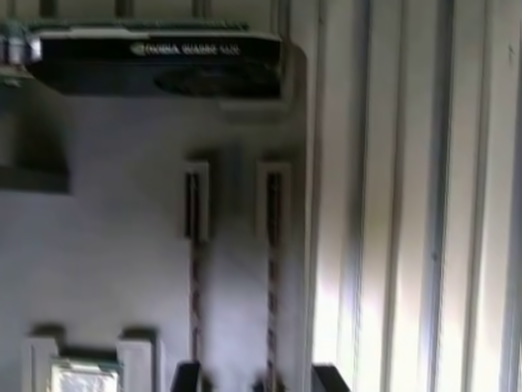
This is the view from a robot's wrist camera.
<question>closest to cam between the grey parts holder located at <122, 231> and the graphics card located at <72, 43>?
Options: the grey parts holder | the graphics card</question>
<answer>the graphics card</answer>
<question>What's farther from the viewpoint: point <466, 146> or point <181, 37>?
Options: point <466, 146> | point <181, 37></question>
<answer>point <466, 146></answer>
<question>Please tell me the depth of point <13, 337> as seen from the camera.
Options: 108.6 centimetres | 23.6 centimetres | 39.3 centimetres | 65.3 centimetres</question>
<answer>23.6 centimetres</answer>
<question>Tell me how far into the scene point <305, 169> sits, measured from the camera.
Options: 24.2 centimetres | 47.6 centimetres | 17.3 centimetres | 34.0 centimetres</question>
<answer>24.2 centimetres</answer>
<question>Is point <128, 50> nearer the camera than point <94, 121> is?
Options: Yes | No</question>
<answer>Yes</answer>
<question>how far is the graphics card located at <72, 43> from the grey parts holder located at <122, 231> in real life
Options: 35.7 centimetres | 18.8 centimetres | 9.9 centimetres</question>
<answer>9.9 centimetres</answer>
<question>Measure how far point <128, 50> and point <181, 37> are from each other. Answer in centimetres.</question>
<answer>1.9 centimetres.</answer>
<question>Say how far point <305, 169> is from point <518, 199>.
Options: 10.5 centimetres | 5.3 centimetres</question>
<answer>10.5 centimetres</answer>
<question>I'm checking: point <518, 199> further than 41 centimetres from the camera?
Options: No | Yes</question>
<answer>No</answer>
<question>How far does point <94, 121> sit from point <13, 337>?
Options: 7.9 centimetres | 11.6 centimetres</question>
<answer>11.6 centimetres</answer>
